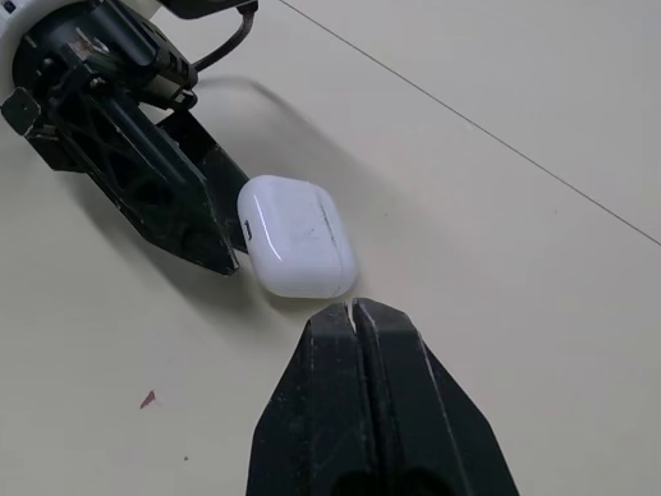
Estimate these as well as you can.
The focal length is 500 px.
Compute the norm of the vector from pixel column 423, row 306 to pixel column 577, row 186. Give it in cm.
About 12.2 cm, straight-line.
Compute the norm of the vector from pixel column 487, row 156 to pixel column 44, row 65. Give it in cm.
About 21.1 cm, straight-line.
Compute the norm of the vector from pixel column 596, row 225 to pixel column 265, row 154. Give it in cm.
About 16.7 cm, straight-line.
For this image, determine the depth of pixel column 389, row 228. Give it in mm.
Around 230 mm.
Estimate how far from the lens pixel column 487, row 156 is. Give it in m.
It's roughly 0.273 m from the lens.
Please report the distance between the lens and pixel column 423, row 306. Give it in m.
Approximately 0.202 m.
